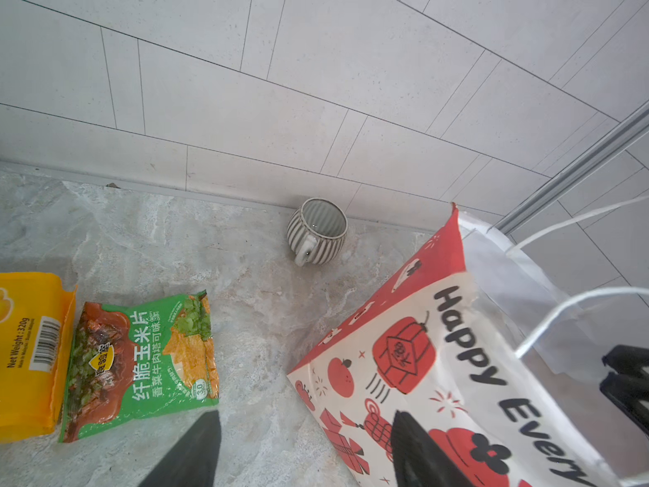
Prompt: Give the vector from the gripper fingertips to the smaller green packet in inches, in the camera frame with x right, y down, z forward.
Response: (-7.0, 1.8, 8.3)

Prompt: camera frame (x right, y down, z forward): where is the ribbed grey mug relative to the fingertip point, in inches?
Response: (0.8, -5.5, 15.7)

